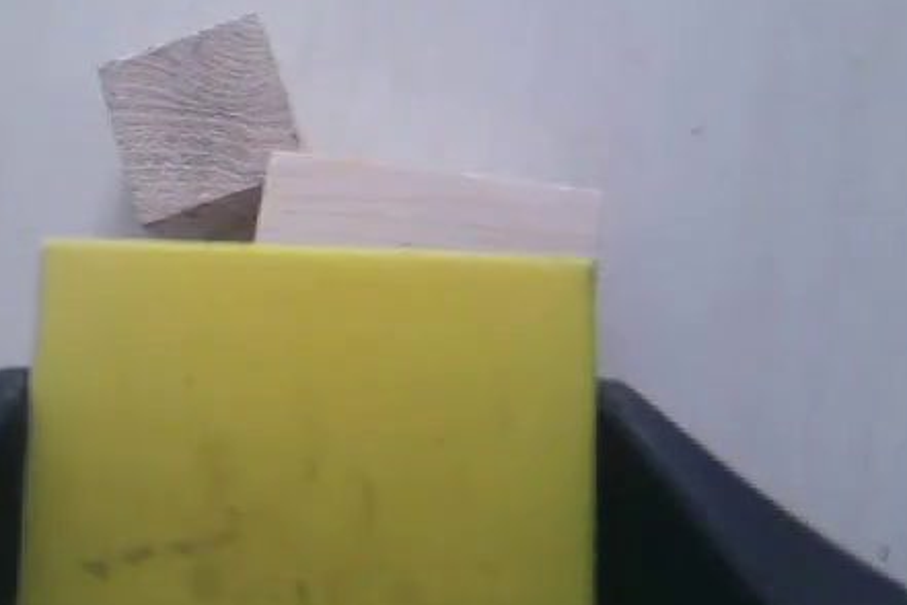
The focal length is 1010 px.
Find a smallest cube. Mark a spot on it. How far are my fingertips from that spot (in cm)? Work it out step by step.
Where the fingertips would meet: at (322, 448), depth ≈ 12.0 cm
Smallest cube: at (200, 105), depth ≈ 28.1 cm
Forward = object depth − fingertip depth = 28.1 − 12.0 = 16.1 cm
Right of the fingertips ≈ -3.2 cm
Down from the fingertips ≈ -5.2 cm
Straight-line distance = √(forward² + right² + down²) = √(16.1² + (-3.2)² + (-5.2)²) = 17.2 cm
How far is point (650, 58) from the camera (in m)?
0.32
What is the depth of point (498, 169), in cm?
32.0
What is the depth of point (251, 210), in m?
0.30
